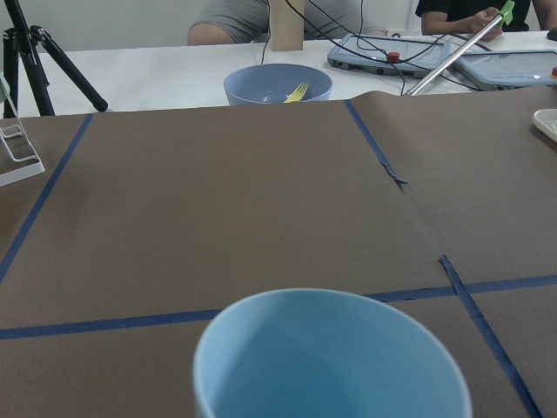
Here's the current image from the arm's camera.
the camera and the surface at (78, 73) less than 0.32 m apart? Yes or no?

no

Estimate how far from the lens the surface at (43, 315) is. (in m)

0.328 m

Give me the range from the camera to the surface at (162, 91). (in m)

0.939 m

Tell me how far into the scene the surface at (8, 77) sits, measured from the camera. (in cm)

73.1 cm

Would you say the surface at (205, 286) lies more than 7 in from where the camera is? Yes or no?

yes

